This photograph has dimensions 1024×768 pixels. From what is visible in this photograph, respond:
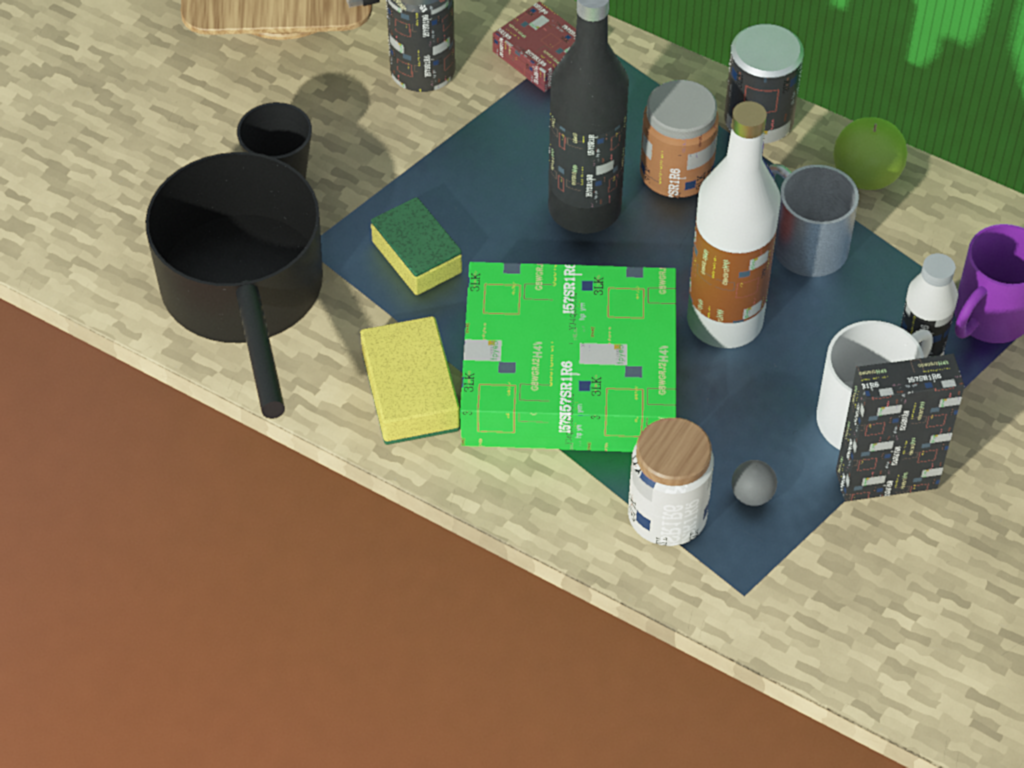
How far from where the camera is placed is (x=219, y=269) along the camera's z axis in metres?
2.438

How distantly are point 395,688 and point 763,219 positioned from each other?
1.181m

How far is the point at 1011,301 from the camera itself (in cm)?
233.5

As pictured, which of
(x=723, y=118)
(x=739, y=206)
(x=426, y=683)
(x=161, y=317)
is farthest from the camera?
(x=426, y=683)

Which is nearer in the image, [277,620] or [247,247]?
[247,247]

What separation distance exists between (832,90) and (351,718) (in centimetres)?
103.1

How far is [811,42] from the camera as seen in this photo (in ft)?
9.339

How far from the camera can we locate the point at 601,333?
7.618ft

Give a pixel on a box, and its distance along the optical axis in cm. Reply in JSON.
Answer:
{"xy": [567, 355], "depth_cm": 230.6}

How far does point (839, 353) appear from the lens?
7.565 ft

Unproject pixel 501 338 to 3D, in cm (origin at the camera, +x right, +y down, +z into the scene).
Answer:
(-1.0, -4.4, 231.8)

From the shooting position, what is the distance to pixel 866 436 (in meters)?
2.193

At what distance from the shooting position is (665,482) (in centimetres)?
216.6

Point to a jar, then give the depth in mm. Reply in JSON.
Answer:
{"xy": [678, 138], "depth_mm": 2422}

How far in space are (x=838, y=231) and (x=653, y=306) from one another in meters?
0.205

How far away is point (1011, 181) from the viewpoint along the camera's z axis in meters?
2.834

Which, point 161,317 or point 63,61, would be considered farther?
point 63,61

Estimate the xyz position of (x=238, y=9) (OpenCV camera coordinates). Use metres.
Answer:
(-0.285, -0.390, 2.517)

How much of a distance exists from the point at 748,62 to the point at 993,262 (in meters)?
0.320
